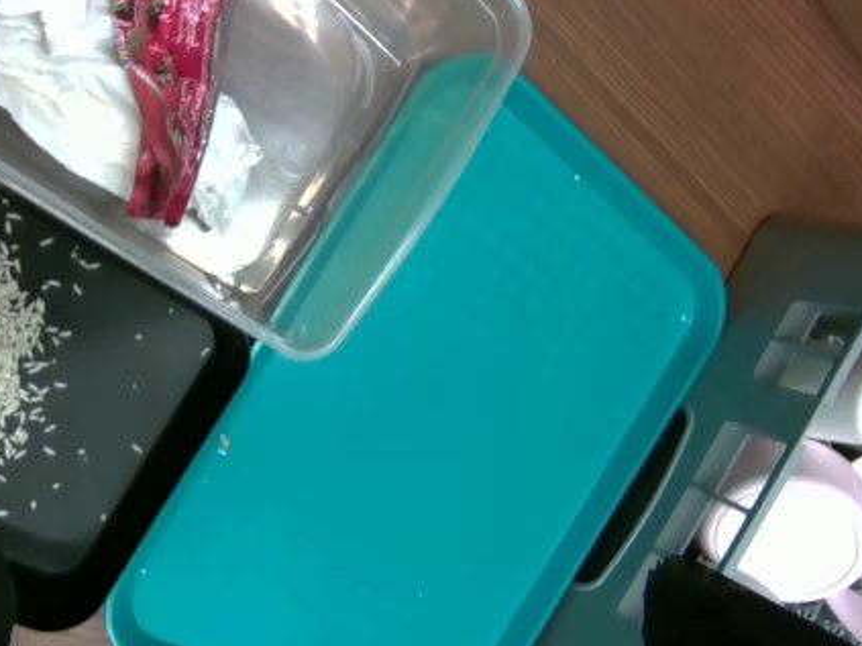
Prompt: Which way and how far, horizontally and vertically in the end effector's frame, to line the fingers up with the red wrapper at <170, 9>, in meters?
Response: The gripper should go 0.070 meters to the left and 0.078 meters up.

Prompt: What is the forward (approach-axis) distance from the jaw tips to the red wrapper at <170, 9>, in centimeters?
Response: 24.9 centimeters in the pointing direction.

